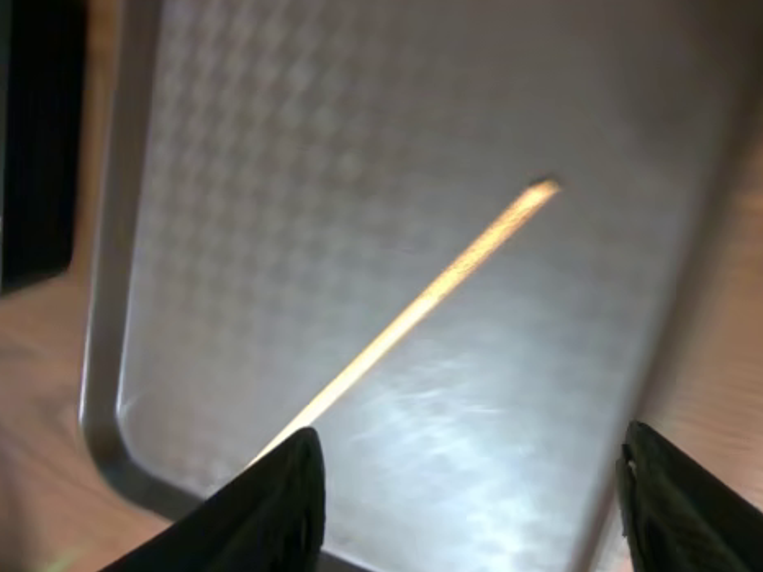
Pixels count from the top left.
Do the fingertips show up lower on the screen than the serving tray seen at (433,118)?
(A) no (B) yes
B
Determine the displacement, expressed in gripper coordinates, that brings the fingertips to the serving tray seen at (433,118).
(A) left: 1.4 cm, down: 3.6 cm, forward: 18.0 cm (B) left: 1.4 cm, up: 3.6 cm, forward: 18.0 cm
B
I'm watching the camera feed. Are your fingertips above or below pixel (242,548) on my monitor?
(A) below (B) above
B
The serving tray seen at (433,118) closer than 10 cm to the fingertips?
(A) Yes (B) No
B
